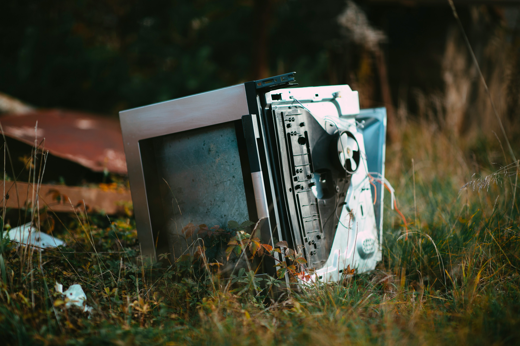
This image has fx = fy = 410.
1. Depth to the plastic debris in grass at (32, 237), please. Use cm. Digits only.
117.8
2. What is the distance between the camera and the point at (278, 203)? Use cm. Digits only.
96.8
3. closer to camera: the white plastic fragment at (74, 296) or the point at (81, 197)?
white plastic fragment at (74, 296)
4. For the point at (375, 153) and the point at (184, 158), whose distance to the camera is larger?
point at (375, 153)
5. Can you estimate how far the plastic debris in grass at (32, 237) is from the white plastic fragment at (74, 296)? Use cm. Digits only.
39.3
